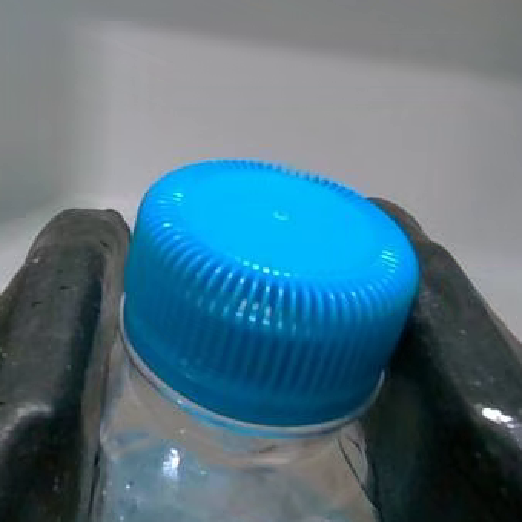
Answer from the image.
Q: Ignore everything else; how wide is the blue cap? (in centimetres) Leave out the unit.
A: 3.0
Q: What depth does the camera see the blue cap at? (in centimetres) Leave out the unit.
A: 6.0
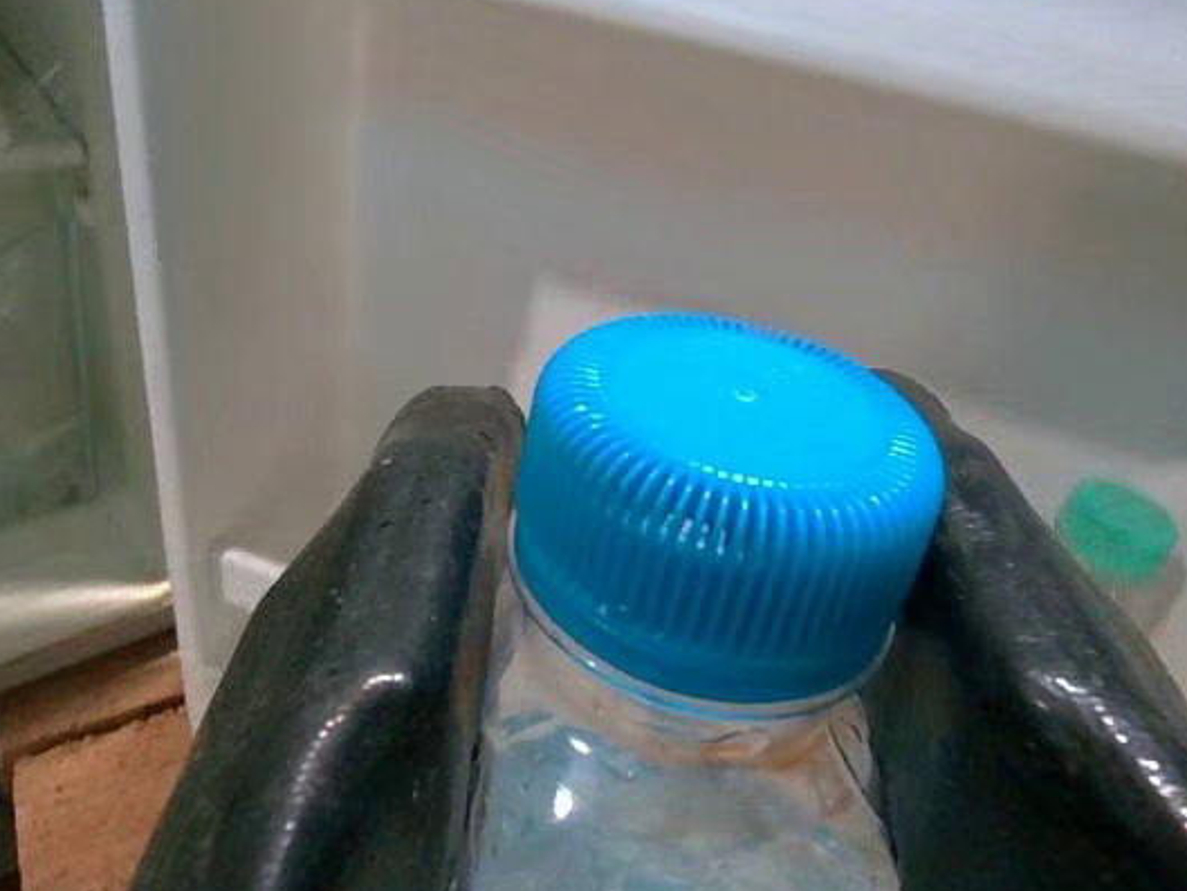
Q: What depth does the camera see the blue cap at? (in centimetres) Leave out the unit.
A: 6.1
